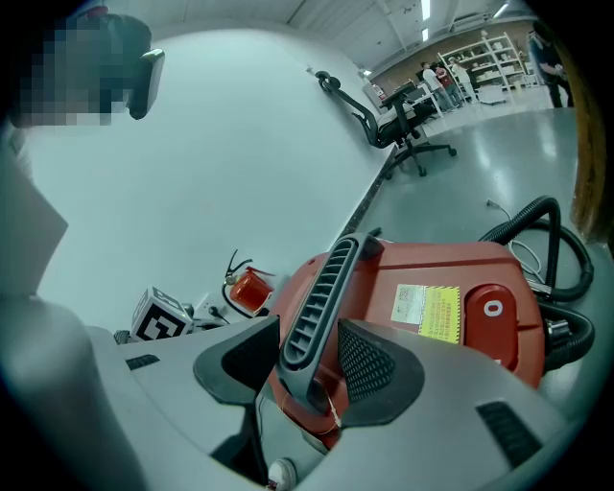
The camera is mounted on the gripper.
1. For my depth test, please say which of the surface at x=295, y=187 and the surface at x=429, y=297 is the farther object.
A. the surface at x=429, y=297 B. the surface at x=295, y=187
B. the surface at x=295, y=187
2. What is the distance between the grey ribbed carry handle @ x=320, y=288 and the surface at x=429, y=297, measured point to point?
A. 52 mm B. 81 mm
B. 81 mm
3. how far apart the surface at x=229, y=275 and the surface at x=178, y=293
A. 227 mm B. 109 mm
A. 227 mm
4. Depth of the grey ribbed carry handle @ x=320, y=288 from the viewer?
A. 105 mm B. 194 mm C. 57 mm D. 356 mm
A. 105 mm
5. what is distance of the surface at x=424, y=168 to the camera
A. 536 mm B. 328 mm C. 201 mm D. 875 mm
D. 875 mm
